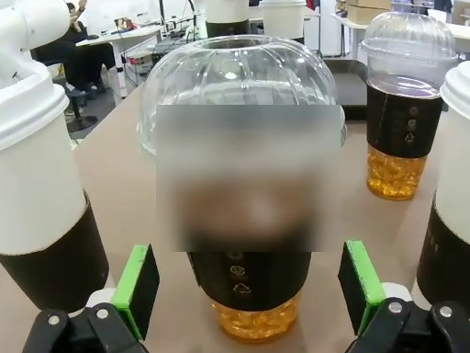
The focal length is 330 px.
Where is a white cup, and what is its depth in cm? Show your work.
Location: (284, 10)
Opposite edges: (263, 17), (303, 17)
Span in the image = 303 - 263 = 40 px
Actual span ≈ 7.3 cm
Distance from the camera = focal length * actual span / span in the image = 330 * 7.3 / 40 = 60.2 cm
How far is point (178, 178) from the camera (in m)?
0.114
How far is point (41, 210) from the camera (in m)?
0.144
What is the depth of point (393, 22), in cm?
24.6
